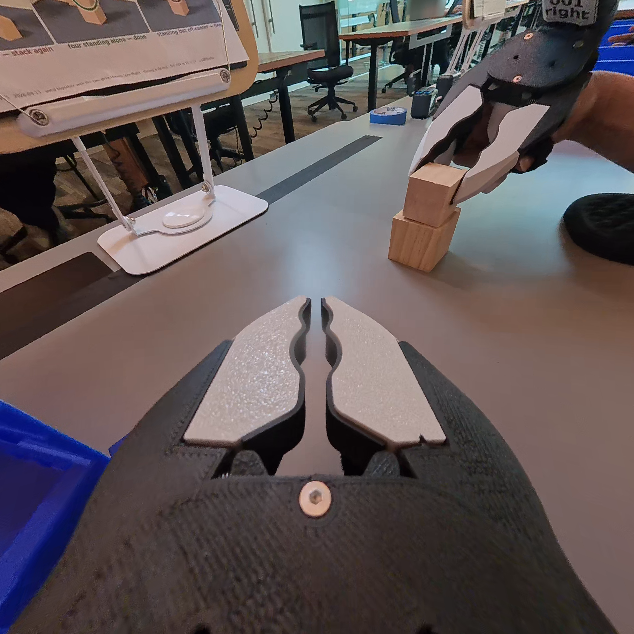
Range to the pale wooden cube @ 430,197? About 0.238 m
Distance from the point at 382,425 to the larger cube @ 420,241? About 0.244 m
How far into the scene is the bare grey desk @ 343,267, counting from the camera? About 0.308 m
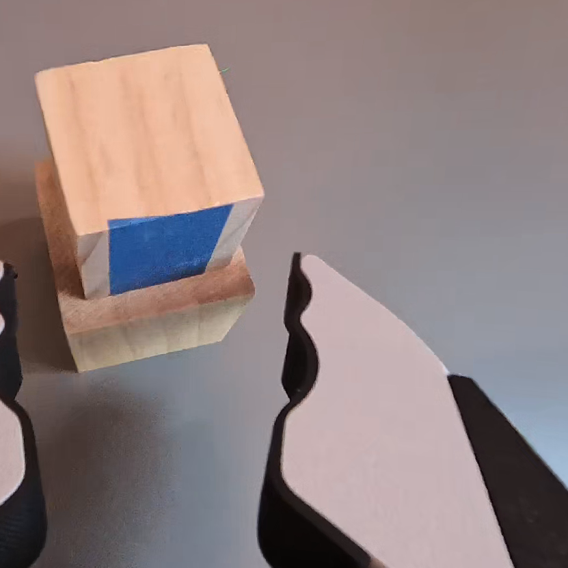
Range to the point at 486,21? About 0.276 m
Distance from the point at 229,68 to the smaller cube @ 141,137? About 0.135 m
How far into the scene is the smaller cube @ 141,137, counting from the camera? About 0.110 m
